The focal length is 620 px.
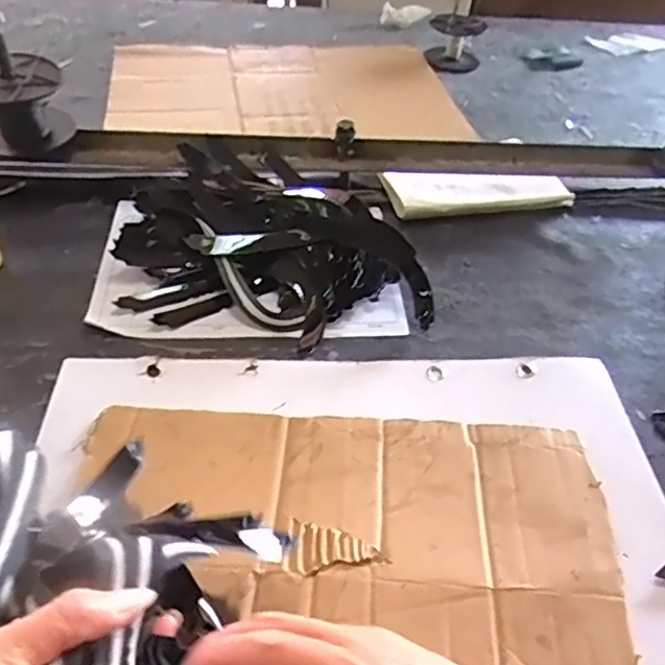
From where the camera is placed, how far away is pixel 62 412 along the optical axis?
0.485 metres

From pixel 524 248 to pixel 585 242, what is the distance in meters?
0.086

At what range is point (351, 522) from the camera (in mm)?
425

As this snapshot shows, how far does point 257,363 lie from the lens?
1.746ft

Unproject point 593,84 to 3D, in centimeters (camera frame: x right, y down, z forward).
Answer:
(47.2, -44.9, 111.7)

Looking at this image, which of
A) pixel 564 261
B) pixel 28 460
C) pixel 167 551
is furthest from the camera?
pixel 564 261

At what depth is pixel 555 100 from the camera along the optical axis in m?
1.039

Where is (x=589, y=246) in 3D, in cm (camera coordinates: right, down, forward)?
(29.4, -9.8, 70.0)

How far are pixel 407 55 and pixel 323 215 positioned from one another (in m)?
0.647

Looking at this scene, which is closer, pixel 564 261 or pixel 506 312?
pixel 506 312

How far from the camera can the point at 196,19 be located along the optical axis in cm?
113.1

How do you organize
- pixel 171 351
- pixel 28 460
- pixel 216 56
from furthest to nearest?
pixel 216 56, pixel 171 351, pixel 28 460

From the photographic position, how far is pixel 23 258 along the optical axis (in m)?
0.632

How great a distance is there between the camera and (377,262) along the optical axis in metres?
0.586

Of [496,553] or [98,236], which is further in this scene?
[98,236]

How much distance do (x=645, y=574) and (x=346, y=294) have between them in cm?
33.2

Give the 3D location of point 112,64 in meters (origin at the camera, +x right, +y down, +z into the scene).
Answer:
(-0.346, -0.421, 1.000)

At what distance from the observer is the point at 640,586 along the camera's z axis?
40.7 cm

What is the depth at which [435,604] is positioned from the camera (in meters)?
0.390

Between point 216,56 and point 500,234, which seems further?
point 216,56

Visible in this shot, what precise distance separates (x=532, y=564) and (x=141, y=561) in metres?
0.261

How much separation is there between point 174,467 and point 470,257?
390 millimetres

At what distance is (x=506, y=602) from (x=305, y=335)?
28.0cm
